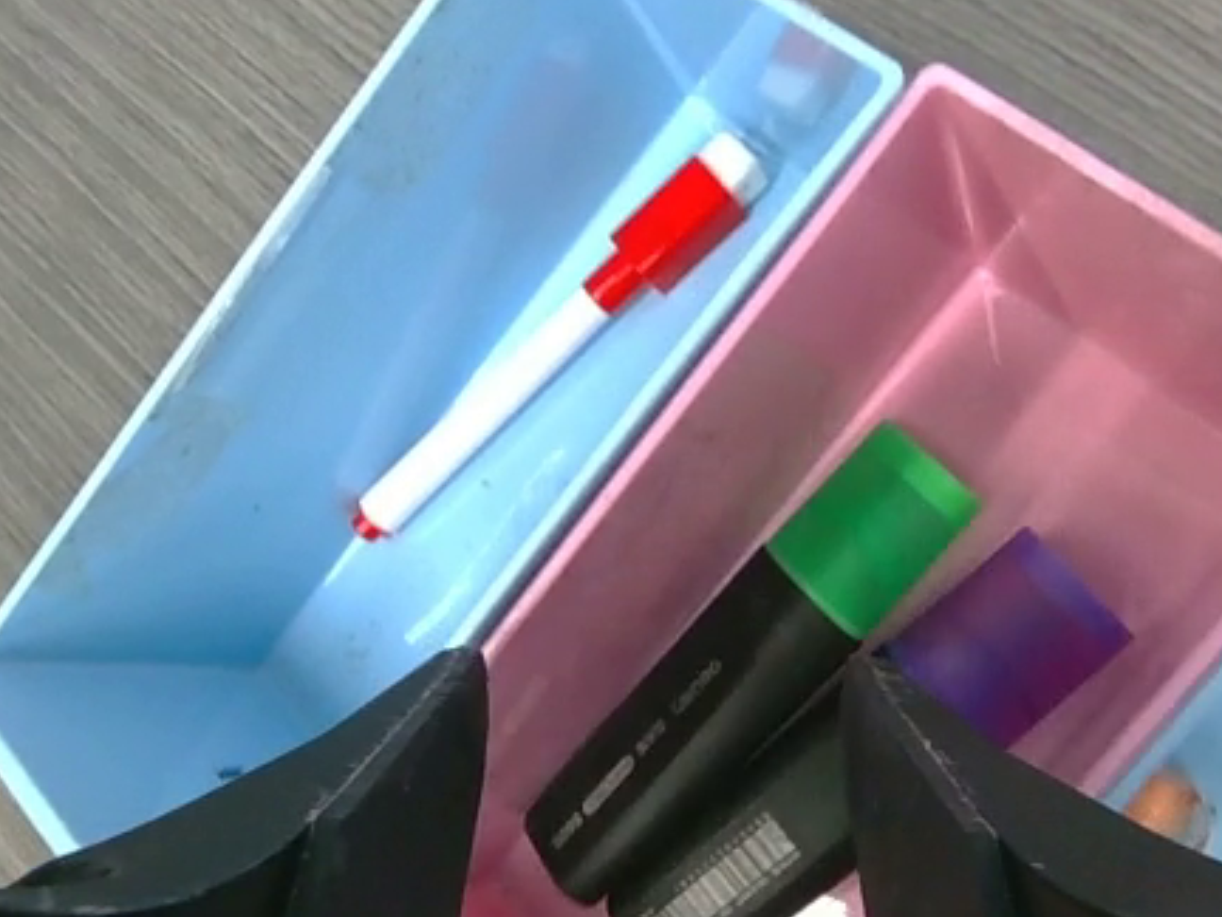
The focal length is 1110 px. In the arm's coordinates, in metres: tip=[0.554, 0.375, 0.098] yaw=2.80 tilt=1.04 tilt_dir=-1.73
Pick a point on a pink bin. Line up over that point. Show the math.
Pink bin: at (1186, 321)
Spot straight below the gripper: (748, 688)
Gap right in the picture ≈ 0.072 m
Gap up in the picture ≈ 0.052 m
Picture right, in the arm's axes = (cos(yaw), sin(yaw)) = (cos(2.80), sin(2.80)) = (-0.942, 0.335)
Picture up, in the arm's axes = (-sin(yaw), cos(yaw)) = (-0.335, -0.942)
Move = gap right × picture right + gap up × picture up = 0.072 × (-0.942, 0.335) + 0.052 × (-0.335, -0.942) = (-0.085, -0.025) m
New position = tip + move = (0.554, 0.375) + (-0.085, -0.025) = (0.469, 0.350) m
Length of the move = √((-0.085)² + (-0.025)²) = 0.089 m
Lined up to begin with (within 0.02 m)? 0.089 ≥ 0.02, so no
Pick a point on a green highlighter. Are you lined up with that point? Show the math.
Green highlighter: at (762, 652)
Spot straight below the gripper: (748, 688)
Gap right in the picture ≈ 0.003 m
Gap up in the picture ≈ 0.006 m
Picture right, in the arm's axes = (cos(yaw), sin(yaw)) = (cos(2.80), sin(2.80)) = (-0.942, 0.335)
Picture up, in the arm's axes = (-sin(yaw), cos(yaw)) = (-0.335, -0.942)
Move = gap right × picture right + gap up × picture up = 0.003 × (-0.942, 0.335) + 0.006 × (-0.335, -0.942) = (-0.005, -0.005) m
New position = tip + move = (0.554, 0.375) + (-0.005, -0.005) = (0.549, 0.370) m
Length of the move = √((-0.005)² + (-0.005)²) = 0.007 m
Lined up (within 0.02 m)? 0.007 < 0.02, so yes
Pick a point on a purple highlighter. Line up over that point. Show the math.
Purple highlighter: at (1016, 638)
Spot straight below the gripper: (748, 688)
Gap right in the picture ≈ 0.047 m
Gap up in the picture ≈ 0.009 m
Picture right, in the arm's axes = (cos(yaw), sin(yaw)) = (cos(2.80), sin(2.80)) = (-0.942, 0.335)
Picture up, in the arm's axes = (-sin(yaw), cos(yaw)) = (-0.335, -0.942)
Move = gap right × picture right + gap up × picture up = 0.047 × (-0.942, 0.335) + 0.009 × (-0.335, -0.942) = (-0.047, 0.007) m
New position = tip + move = (0.554, 0.375) + (-0.047, 0.007) = (0.507, 0.382) m
Length of the move = √((-0.047)² + 0.007²) = 0.048 m
Lined up to begin with (within 0.02 m)? 0.048 ≥ 0.02, so no
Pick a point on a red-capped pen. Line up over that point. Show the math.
Red-capped pen: at (567, 335)
Spot straight below the gripper: (748, 688)
Gap right in the picture ≈ -0.039 m
Gap up in the picture ≈ 0.071 m
Picture right, in the arm's axes = (cos(yaw), sin(yaw)) = (cos(2.80), sin(2.80)) = (-0.942, 0.335)
Picture up, in the arm's axes = (-sin(yaw), cos(yaw)) = (-0.335, -0.942)
Move = gap right × picture right + gap up × picture up = -0.039 × (-0.942, 0.335) + 0.071 × (-0.335, -0.942) = (0.013, -0.080) m
New position = tip + move = (0.554, 0.375) + (0.013, -0.080) = (0.567, 0.295) m
Length of the move = √(0.013² + (-0.080)²) = 0.081 m
Lined up to begin with (within 0.02 m)? 0.081 ≥ 0.02, so no
